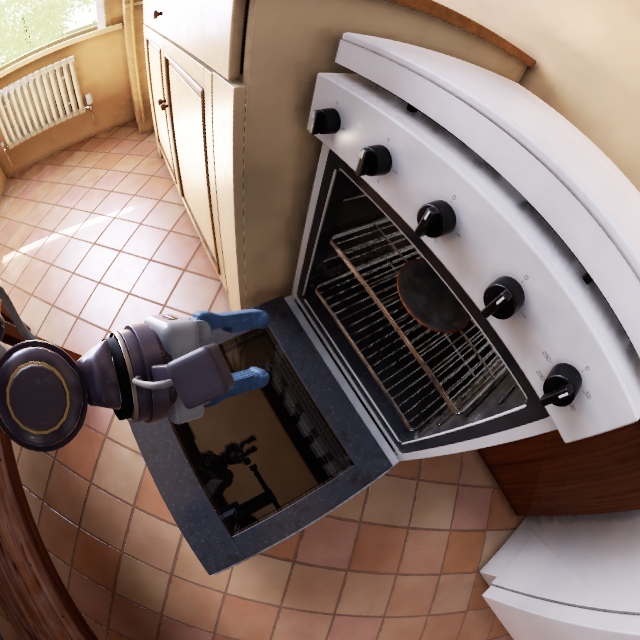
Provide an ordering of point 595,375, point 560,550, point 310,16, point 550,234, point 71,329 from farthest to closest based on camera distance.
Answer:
point 71,329, point 560,550, point 310,16, point 550,234, point 595,375

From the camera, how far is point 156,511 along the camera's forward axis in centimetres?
67.3

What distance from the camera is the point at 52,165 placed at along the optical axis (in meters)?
1.251

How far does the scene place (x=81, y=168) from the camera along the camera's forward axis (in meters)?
1.262

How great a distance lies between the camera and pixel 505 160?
215mm

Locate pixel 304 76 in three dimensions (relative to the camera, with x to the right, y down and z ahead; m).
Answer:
(-0.023, -0.368, 0.355)

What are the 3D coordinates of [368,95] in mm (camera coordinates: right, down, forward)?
(60, -277, 299)

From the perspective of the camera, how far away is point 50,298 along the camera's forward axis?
891mm

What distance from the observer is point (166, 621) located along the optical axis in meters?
0.495

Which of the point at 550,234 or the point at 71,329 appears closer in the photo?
the point at 550,234

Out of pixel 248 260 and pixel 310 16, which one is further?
pixel 248 260

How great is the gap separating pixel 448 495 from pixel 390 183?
0.980 metres

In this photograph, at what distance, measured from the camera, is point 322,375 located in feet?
2.367

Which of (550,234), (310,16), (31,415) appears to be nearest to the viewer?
(31,415)

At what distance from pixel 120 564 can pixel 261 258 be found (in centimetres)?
100.7

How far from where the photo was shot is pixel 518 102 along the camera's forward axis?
0.909ft

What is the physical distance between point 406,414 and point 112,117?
2.446 m

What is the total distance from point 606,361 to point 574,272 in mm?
88

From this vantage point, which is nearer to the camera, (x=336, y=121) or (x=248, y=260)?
(x=336, y=121)

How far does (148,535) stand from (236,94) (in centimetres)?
106.5

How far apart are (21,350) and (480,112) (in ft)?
1.275

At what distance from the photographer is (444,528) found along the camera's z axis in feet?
2.575

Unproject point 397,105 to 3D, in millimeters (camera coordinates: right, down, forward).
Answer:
(95, -264, 300)
